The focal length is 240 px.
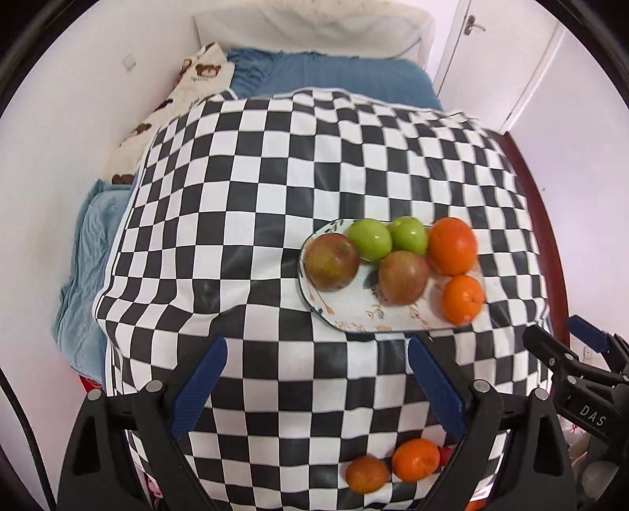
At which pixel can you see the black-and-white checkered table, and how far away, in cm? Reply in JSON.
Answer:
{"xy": [275, 189], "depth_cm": 31.1}

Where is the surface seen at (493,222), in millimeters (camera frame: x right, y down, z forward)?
(314, -78, 336)

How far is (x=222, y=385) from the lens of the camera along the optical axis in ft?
0.76

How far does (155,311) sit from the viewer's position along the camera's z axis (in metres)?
0.26

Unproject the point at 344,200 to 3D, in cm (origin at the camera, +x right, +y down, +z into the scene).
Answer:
(4.2, -9.4, 33.4)

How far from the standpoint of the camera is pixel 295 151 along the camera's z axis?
12.60 inches

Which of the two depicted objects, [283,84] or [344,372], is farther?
[283,84]

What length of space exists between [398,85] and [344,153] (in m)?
1.12

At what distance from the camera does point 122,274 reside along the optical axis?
306mm

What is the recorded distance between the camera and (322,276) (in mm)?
267

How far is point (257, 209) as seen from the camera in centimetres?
30.0

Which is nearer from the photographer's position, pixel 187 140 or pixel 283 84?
pixel 187 140

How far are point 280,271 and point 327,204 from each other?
0.11 metres

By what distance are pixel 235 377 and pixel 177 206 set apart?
0.809 feet

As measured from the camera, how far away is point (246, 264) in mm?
293

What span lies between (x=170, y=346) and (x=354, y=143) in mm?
378

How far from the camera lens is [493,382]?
25.1 centimetres

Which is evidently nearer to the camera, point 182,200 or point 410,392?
point 410,392
